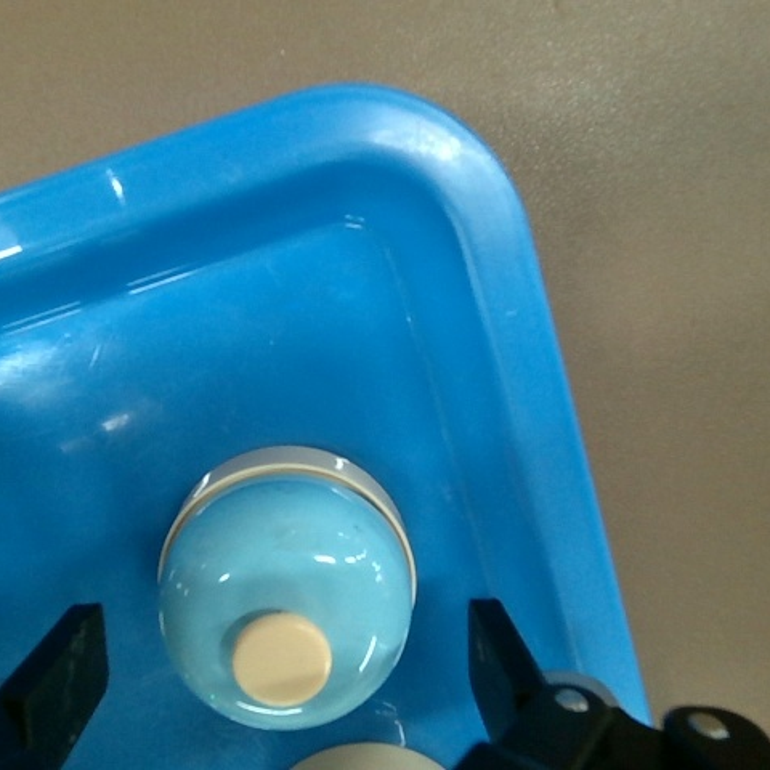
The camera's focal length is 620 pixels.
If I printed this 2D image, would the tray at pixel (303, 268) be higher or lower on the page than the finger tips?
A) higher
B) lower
A
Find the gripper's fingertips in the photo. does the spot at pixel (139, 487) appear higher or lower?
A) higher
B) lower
A
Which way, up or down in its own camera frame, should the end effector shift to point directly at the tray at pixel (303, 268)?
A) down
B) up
B
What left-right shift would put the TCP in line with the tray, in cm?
right by 0.5 cm
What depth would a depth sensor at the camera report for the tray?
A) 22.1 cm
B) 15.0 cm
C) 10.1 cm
B
